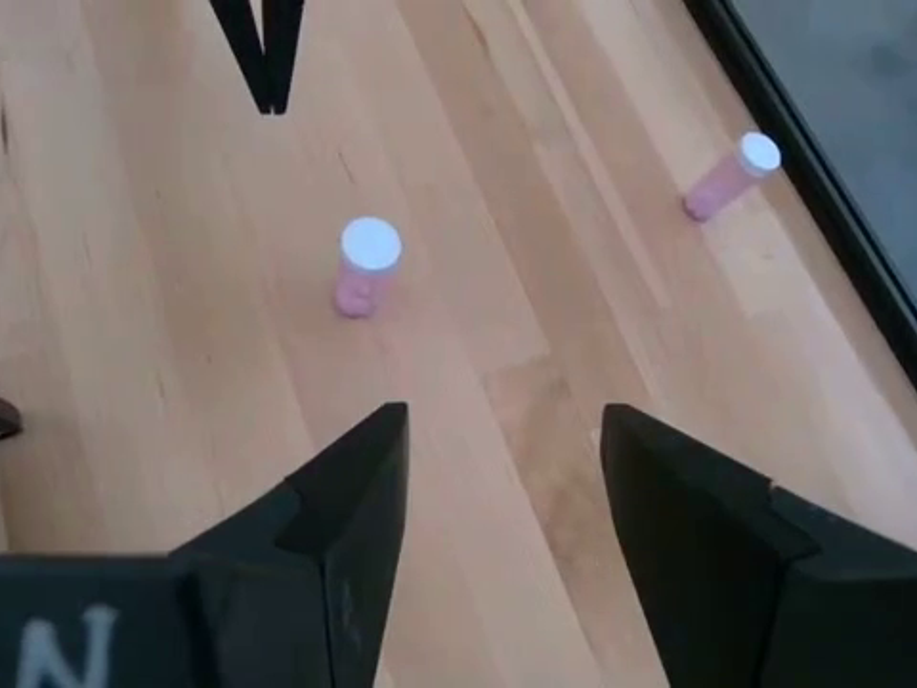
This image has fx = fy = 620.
Query: Is a leftward move in the image the correct choice for getting from the pink bottle at x=755, y=161 to the white cap at x=369, y=237?
Result: Yes.
Query: Facing the camera, which way do I nudge the white cap at x=369, y=237 so it gets nearer the pink bottle at x=755, y=161, my left or right?
Result: Left.
